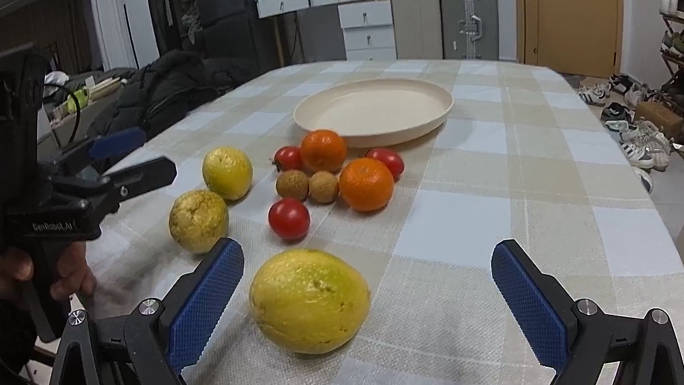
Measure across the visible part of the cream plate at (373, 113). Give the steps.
Physical span ≈ 22.3 cm
Edges: (295, 120), (452, 106)
Span in pixels = √((452 − 295)² + (120 − 106)²) = 158 px
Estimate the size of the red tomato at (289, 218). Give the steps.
Physical span ≈ 3.3 cm
Edges: (289, 198), (289, 240)
Span in pixels = 240 − 198 = 42 px
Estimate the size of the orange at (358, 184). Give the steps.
Physical span ≈ 4.6 cm
Edges: (339, 184), (394, 184)
Span in pixels = 394 − 339 = 55 px
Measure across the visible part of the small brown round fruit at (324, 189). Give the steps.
Physical span ≈ 2.9 cm
Edges: (324, 171), (324, 203)
Span in pixels = 203 − 171 = 32 px
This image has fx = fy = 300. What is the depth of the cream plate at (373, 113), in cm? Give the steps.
Depth = focal length × physical span / span in pixels = 300 × 22.3 / 158 = 42.3 cm
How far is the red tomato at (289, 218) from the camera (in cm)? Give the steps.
Depth = focal length × physical span / span in pixels = 300 × 3.3 / 42 = 23.6 cm
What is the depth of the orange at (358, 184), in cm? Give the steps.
Depth = focal length × physical span / span in pixels = 300 × 4.6 / 55 = 25.1 cm
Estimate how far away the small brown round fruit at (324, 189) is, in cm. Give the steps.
Depth = focal length × physical span / span in pixels = 300 × 2.9 / 32 = 27.2 cm
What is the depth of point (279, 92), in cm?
62.5
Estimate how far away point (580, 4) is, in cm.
228.5
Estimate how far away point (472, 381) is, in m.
0.125
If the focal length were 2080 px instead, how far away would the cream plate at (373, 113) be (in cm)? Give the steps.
Depth = focal length × physical span / span in pixels = 2080 × 22.3 / 158 = 293.6 cm
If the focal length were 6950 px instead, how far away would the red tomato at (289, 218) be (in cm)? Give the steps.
Depth = focal length × physical span / span in pixels = 6950 × 3.3 / 42 = 546.1 cm
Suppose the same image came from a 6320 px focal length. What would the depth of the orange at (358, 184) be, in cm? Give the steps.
Depth = focal length × physical span / span in pixels = 6320 × 4.6 / 55 = 528.6 cm
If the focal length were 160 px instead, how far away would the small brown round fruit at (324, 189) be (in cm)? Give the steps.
Depth = focal length × physical span / span in pixels = 160 × 2.9 / 32 = 14.5 cm
